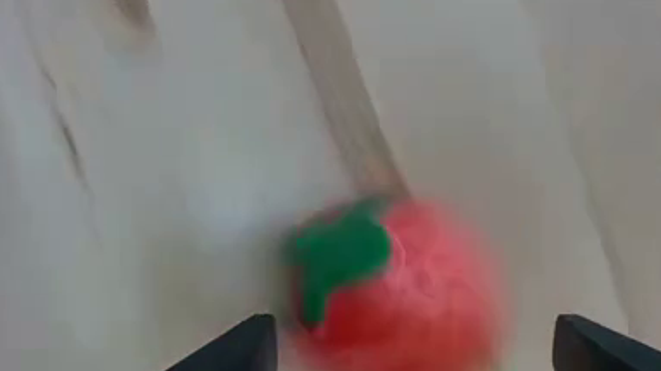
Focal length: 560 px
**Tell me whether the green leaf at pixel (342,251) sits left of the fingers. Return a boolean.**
True

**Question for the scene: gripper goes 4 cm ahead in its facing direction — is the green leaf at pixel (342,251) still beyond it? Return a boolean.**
False

